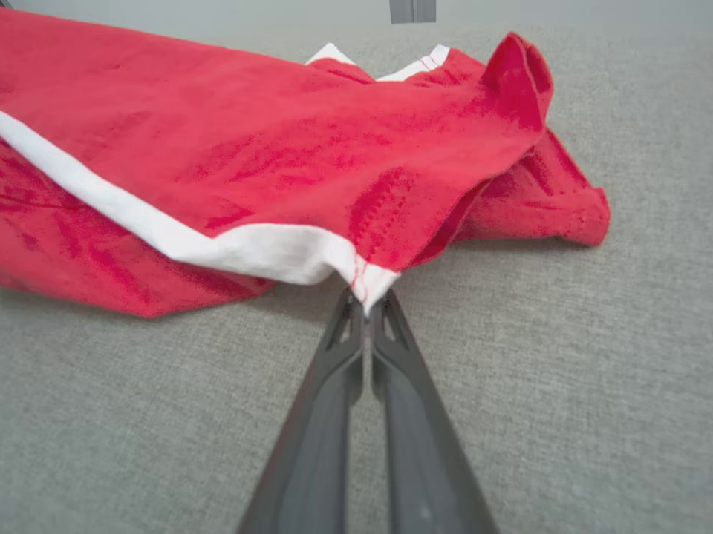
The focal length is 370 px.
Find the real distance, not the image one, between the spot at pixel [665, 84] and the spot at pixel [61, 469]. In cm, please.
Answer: 33.1 centimeters
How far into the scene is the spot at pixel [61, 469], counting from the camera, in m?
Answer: 0.128 meters
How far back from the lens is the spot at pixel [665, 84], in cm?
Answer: 19.3 centimeters
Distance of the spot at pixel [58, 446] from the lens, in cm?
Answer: 13.3 centimeters
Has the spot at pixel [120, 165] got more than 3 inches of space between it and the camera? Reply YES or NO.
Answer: YES
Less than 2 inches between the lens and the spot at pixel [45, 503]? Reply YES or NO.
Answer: NO
